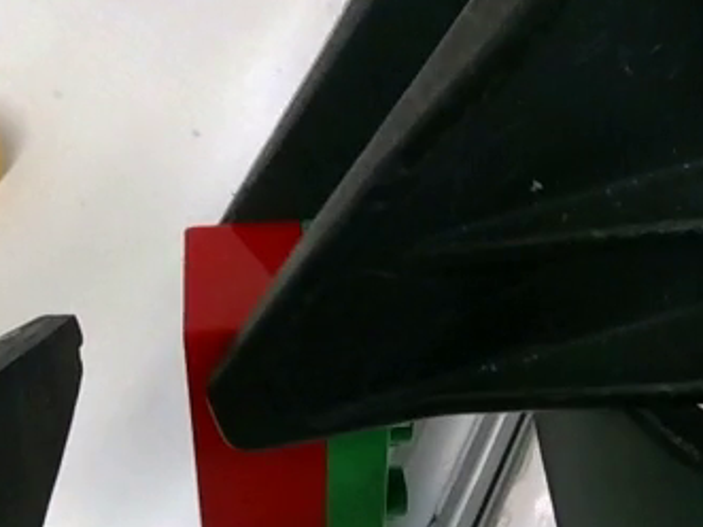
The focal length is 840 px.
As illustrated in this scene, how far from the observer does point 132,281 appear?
1.158 ft

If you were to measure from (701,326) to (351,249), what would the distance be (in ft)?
0.159

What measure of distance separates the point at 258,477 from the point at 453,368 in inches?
1.43

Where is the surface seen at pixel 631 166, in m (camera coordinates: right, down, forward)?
(0.033, -0.011, 0.099)

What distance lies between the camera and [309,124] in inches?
5.28

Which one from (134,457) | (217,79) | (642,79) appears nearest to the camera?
(642,79)

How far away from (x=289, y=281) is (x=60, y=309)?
26.3cm

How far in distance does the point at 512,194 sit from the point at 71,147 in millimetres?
301

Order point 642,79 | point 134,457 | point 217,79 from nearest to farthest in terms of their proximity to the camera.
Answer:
1. point 642,79
2. point 134,457
3. point 217,79

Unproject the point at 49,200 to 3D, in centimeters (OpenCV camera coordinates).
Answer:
(-12.8, -2.7, 35.1)

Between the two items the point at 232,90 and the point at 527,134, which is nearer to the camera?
the point at 527,134

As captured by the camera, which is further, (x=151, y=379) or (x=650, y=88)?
(x=151, y=379)

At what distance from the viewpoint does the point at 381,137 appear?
0.100 m

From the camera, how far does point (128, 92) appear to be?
14.77 inches

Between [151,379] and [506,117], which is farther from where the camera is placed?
[151,379]

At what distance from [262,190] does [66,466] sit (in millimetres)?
230

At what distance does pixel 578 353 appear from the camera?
0.366 ft

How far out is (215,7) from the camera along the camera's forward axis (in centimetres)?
39.9

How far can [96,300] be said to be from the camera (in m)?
0.346

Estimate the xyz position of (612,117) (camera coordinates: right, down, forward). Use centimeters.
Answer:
(3.0, -1.7, 9.5)

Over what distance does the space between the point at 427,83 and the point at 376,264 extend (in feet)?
0.072

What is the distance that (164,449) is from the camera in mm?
338

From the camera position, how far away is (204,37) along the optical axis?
394 mm
